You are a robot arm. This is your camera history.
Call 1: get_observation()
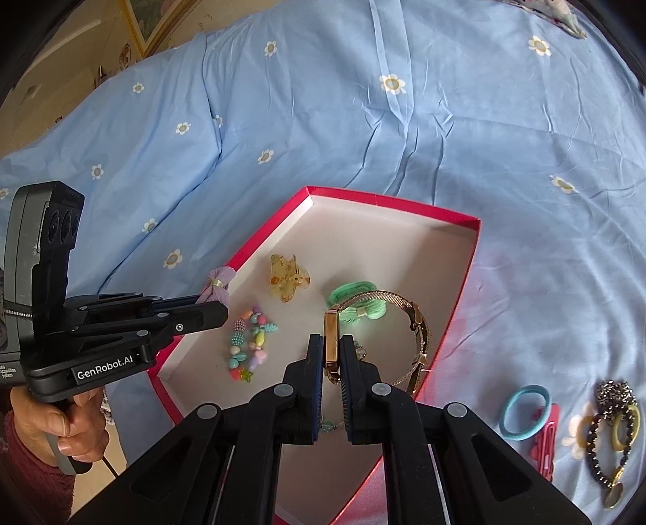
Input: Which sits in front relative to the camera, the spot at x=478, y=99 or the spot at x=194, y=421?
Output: the spot at x=194, y=421
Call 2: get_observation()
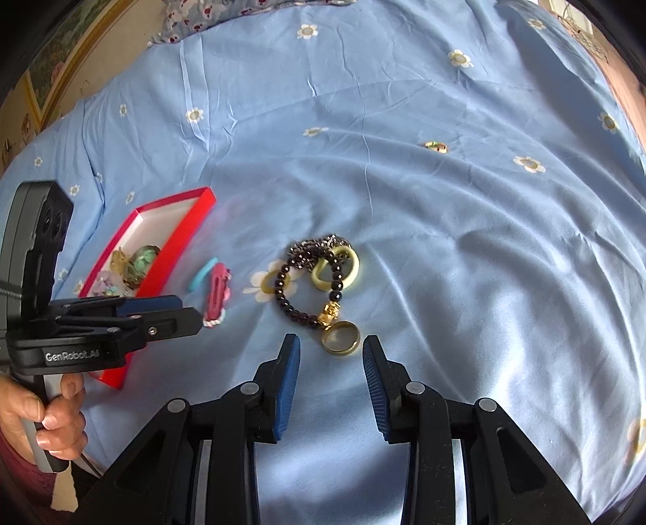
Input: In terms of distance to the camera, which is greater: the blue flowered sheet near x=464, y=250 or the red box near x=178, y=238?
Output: the red box
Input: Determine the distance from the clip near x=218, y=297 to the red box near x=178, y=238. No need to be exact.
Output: 132 millimetres
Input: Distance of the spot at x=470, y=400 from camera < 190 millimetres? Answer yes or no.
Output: yes
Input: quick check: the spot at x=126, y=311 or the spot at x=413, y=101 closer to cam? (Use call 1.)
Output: the spot at x=126, y=311
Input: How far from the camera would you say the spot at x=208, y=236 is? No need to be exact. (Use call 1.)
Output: 397 millimetres
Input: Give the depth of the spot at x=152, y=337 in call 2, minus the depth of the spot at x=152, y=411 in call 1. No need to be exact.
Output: -81 millimetres
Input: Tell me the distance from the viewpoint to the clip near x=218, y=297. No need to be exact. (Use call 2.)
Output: 190 millimetres
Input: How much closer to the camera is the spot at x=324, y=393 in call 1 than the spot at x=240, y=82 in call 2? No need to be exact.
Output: 248 millimetres
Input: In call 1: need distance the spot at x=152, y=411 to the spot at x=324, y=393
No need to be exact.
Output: 214 millimetres
